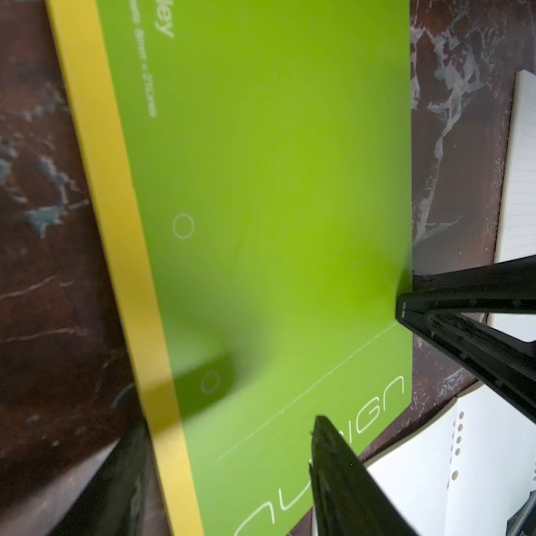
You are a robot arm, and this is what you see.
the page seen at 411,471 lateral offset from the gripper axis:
4.7 inches right
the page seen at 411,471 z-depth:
8.2 inches
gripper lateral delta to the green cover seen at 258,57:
0.4 inches right
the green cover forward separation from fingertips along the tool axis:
2.2 inches
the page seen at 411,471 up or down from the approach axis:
Down
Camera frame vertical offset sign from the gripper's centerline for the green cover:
Up
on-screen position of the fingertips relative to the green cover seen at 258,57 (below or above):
Below
